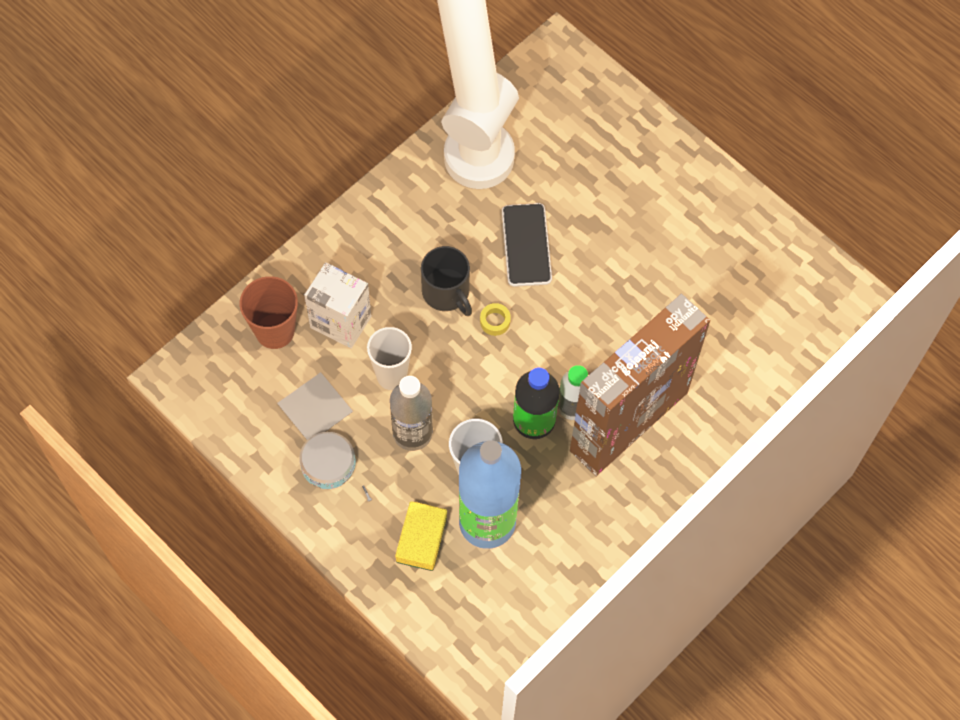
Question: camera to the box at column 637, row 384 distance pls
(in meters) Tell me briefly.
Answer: Close to 2.54 metres.

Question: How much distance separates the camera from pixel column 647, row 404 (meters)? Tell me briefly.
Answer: Pixel column 647, row 404 sits about 2.67 metres away.

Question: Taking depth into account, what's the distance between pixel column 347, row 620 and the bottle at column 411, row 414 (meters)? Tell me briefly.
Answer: Estimated: 0.88 metres.

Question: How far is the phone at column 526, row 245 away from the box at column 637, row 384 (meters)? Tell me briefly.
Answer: Just about 0.47 metres.

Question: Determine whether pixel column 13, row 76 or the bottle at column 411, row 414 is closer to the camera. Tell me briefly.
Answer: The closer one is the bottle at column 411, row 414.

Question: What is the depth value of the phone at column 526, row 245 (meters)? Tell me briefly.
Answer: The camera is 2.93 metres from the phone at column 526, row 245.

